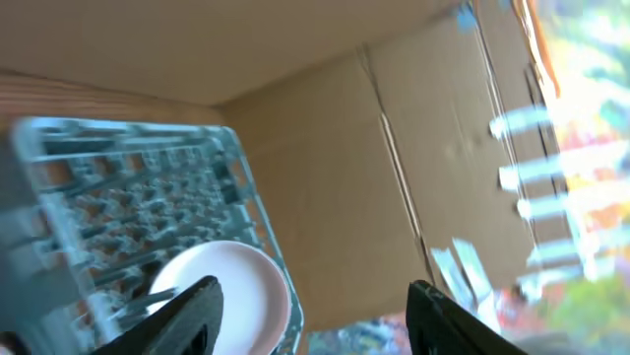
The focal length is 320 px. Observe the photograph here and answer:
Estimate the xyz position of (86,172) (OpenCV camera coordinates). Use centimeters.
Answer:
(-29.2, -0.8, 40.3)

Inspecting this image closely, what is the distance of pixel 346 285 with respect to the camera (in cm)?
100.7

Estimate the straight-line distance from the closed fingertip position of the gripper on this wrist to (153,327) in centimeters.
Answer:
4.5

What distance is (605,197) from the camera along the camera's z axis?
87.8 cm

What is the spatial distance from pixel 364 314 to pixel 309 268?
0.741ft

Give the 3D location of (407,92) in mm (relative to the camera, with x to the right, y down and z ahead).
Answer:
(257, -242, 896)

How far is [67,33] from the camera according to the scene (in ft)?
1.182

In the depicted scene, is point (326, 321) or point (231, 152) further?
point (326, 321)

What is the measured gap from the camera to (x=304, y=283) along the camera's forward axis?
1029 millimetres

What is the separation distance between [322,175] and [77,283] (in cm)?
73.2

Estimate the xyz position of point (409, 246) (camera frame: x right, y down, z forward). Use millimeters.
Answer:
(283, 202, 958)

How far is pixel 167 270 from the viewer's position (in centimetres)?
41.9

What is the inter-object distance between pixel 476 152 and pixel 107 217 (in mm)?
879

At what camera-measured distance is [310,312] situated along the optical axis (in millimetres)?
1041

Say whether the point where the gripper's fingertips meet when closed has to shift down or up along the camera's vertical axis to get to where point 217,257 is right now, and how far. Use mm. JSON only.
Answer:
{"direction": "down", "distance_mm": 75}

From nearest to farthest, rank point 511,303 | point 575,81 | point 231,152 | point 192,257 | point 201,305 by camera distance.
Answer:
point 201,305
point 192,257
point 231,152
point 575,81
point 511,303

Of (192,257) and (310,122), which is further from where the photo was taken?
(310,122)

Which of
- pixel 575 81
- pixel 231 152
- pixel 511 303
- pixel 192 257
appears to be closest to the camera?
pixel 192 257

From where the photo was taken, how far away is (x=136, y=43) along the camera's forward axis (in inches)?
17.32

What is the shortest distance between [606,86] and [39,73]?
121.3 centimetres

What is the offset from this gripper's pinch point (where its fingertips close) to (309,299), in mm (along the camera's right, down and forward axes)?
(-18, 356, 940)

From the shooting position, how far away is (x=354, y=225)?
0.973 m

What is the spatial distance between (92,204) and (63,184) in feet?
0.138

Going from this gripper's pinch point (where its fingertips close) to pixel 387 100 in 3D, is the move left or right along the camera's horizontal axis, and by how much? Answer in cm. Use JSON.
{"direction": "right", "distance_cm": 20.5}

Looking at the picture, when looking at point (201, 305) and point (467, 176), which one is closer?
point (201, 305)

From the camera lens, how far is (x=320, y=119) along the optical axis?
94.0cm

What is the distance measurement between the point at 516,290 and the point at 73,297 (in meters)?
1.070
